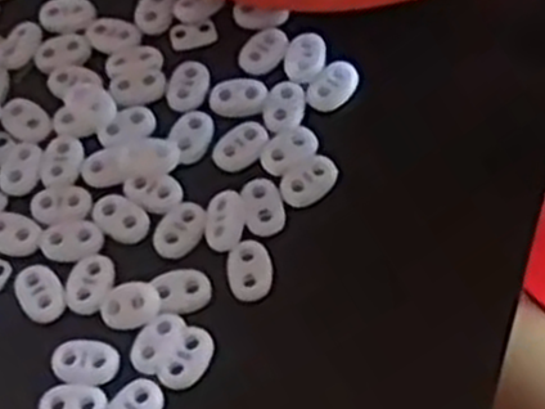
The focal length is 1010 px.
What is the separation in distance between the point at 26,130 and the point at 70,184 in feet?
0.11

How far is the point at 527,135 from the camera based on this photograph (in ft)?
1.33

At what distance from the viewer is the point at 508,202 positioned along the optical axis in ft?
1.34

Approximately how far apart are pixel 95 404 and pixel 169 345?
31 mm

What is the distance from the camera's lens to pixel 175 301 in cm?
35.1

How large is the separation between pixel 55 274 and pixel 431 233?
5.94 inches

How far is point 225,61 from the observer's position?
403 mm

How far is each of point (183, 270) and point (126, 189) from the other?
0.04m

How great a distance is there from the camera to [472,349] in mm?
409

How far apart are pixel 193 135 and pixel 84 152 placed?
0.138ft

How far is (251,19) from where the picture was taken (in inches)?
16.18

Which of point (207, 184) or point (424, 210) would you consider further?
point (424, 210)

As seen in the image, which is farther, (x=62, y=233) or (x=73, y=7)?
(x=73, y=7)

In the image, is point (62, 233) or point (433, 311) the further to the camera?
point (433, 311)

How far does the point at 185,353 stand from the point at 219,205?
0.185 ft

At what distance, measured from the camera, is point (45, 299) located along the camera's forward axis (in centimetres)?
35.9

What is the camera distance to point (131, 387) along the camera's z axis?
0.34m

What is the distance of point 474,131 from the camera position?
40.8 centimetres

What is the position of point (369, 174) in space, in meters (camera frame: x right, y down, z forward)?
(0.040, -0.012, 0.413)

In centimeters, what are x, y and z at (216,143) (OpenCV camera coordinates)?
(-2.1, -2.3, 38.4)

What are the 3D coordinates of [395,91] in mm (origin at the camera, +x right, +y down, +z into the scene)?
(50, -45, 409)
